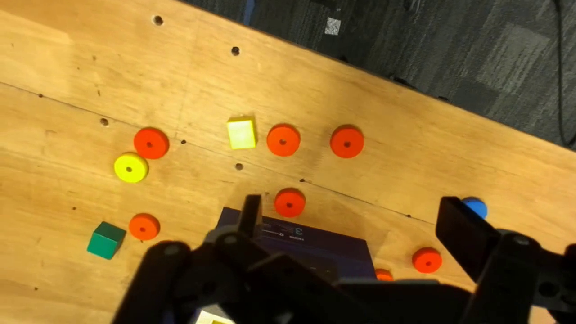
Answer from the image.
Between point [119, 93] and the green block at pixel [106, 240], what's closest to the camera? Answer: point [119, 93]
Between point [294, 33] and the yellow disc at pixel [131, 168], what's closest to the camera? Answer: yellow disc at pixel [131, 168]
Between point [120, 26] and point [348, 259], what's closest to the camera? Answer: point [120, 26]
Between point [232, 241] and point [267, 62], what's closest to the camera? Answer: point [232, 241]
